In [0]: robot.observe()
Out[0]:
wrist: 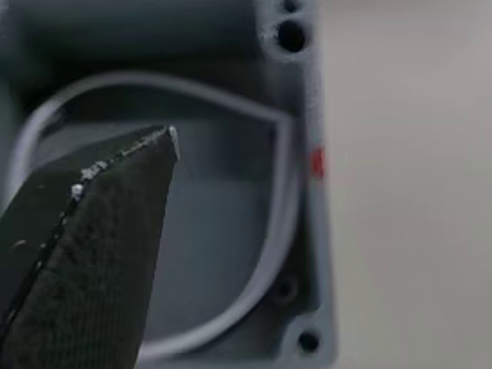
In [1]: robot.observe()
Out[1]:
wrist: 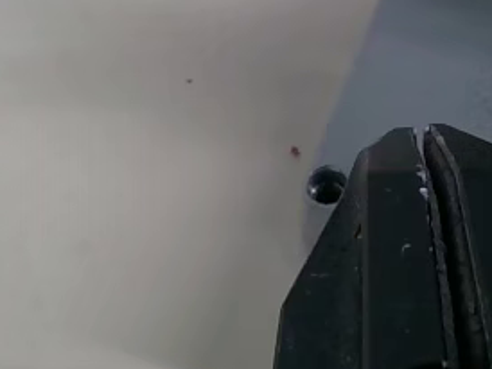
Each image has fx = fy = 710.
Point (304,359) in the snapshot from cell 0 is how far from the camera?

14.2 centimetres

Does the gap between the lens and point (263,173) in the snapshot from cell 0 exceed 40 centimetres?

nope

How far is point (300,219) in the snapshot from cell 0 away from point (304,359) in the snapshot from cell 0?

3.4 centimetres

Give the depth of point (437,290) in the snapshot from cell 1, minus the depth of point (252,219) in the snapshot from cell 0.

-10.6 centimetres

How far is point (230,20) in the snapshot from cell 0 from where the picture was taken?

15.4 centimetres

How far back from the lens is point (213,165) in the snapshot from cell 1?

19.1 centimetres

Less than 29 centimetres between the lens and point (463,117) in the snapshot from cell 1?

yep

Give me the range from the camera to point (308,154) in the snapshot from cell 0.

14.7 centimetres

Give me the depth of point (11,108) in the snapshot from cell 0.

17.2 centimetres

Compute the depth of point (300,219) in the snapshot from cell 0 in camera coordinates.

16.5 centimetres

